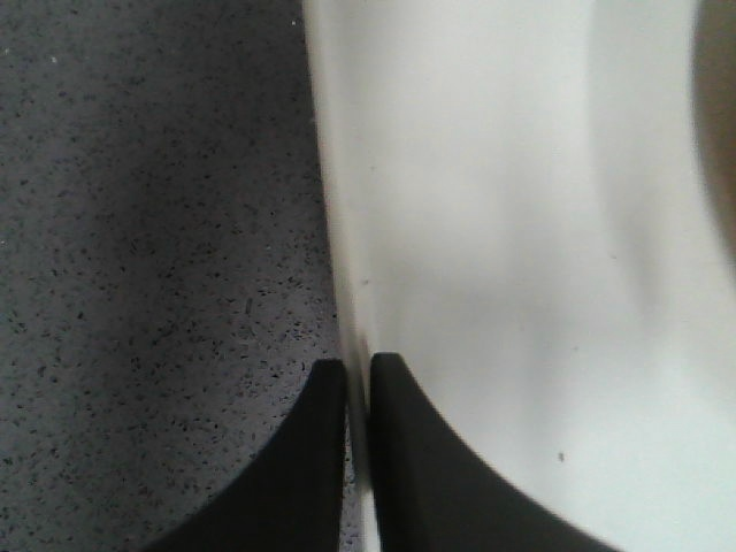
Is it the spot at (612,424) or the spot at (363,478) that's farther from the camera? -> the spot at (612,424)
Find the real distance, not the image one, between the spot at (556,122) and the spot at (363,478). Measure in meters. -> approx. 0.107 m
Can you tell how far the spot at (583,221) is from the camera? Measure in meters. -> approx. 0.158 m
